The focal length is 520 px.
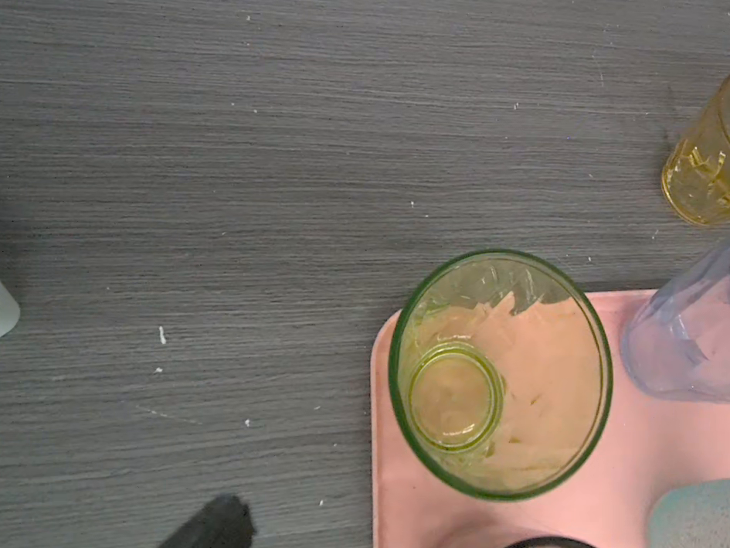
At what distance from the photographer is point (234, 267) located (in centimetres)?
34.4

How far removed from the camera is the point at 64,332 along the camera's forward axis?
336 mm

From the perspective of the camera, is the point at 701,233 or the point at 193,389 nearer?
the point at 193,389

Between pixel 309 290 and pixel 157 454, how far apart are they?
110 millimetres

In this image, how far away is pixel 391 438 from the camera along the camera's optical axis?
0.31 meters

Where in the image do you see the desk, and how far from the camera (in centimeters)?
[215, 109], 37.4 centimeters

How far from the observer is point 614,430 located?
0.31 m

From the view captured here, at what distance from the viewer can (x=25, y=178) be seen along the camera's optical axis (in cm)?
36.1

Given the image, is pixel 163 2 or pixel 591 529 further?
pixel 163 2

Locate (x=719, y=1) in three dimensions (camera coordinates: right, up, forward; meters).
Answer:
(0.330, 0.240, 0.409)

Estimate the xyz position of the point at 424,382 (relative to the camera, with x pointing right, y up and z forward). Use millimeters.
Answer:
(38, -60, 316)

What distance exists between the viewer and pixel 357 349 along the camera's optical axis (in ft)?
1.08

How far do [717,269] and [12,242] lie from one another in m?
0.38

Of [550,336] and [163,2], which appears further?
[163,2]

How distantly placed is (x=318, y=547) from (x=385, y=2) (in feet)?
1.15

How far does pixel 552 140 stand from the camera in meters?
0.37

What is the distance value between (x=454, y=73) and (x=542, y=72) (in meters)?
0.07

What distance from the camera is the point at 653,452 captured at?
30.6 cm
